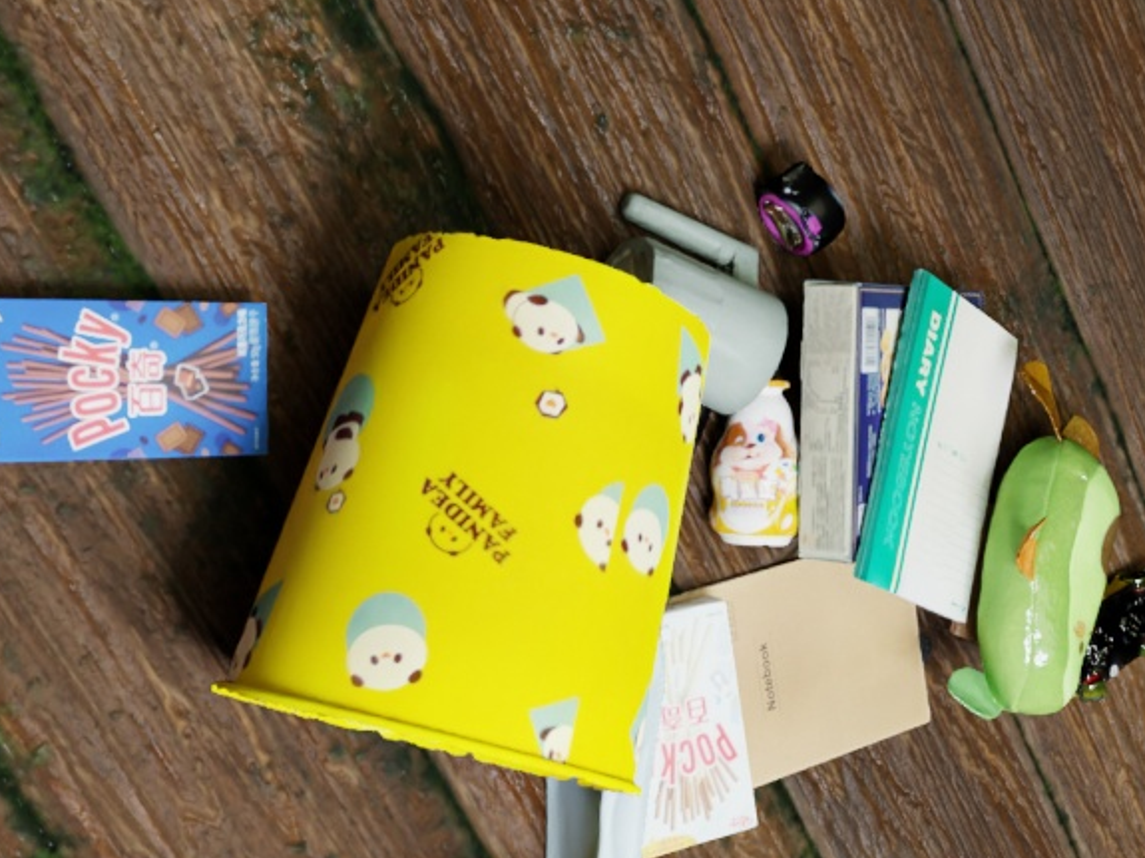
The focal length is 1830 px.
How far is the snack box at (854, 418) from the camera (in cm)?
123.8
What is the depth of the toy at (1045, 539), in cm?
127.4
